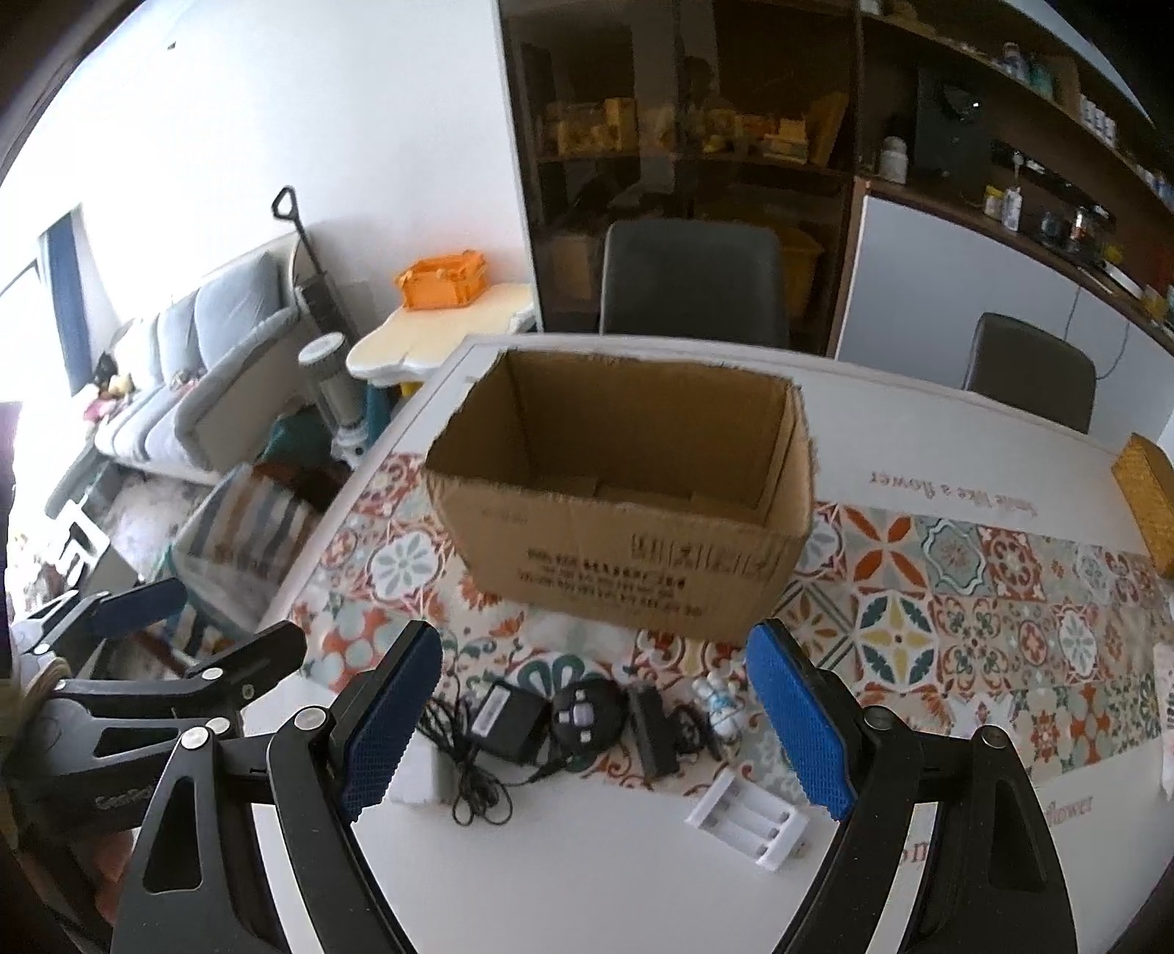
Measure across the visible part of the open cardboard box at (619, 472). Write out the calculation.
Actual span ≈ 20.4 cm
Opposite edges: (594, 620), (640, 358)
Apparent span = √((640 - 594)² + (620 - 358)²) = 266 px
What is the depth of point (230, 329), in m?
1.532
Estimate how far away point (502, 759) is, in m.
0.285
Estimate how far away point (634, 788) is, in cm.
26.7
